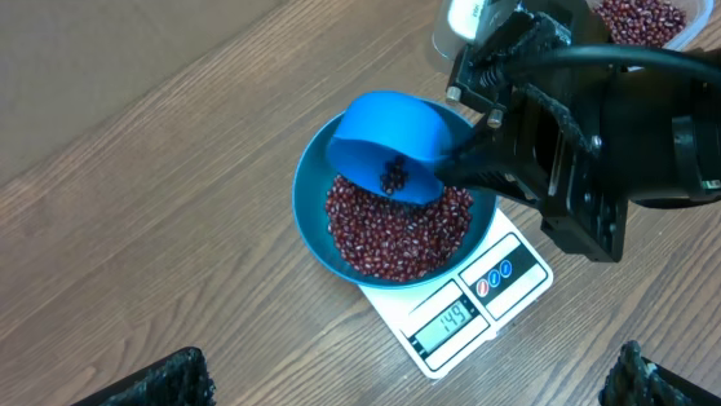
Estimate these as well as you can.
Operator: need to line the fingers up with the blue scoop @ x=392, y=126, which way, left or right?
Robot: The lateral correction needed for the blue scoop @ x=392, y=126 is to the left.
Operator: Work out how far the scale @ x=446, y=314 is from the camera's viewpoint. Use centimeters.
Robot: Measured from the camera, the scale is 39 centimetres away.
Operator: If we only count the gripper's forward direction, how far is the blue scoop @ x=392, y=126 from the fingertips? Use centimeters.
Robot: Projected onto the approach axis, the distance from the fingertips to the blue scoop @ x=392, y=126 comes to 19 centimetres.
Operator: Distance of the blue bowl @ x=317, y=175 from the lens? Use centimeters.
Robot: Seen from the camera, the blue bowl @ x=317, y=175 lies at a depth of 37 centimetres.
Operator: From the end effector's own viewpoint, up or down to point at the blue scoop @ x=392, y=126?
Robot: In image space, the end effector points at the blue scoop @ x=392, y=126 after moving up.
Operator: I need to line up with the blue bowl @ x=317, y=175. How far sideways? Use centimeters.
Robot: The TCP must translate sideways to align with the blue bowl @ x=317, y=175, by 9 centimetres left.
